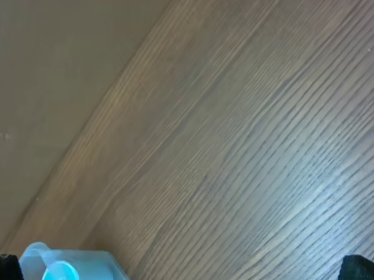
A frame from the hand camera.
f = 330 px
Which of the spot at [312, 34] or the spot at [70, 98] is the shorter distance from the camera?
The closer one is the spot at [312, 34].
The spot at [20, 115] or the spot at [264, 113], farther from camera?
I think the spot at [20, 115].
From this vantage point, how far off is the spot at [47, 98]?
Roughly 53.5cm.
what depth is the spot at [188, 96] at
Around 51.4cm.
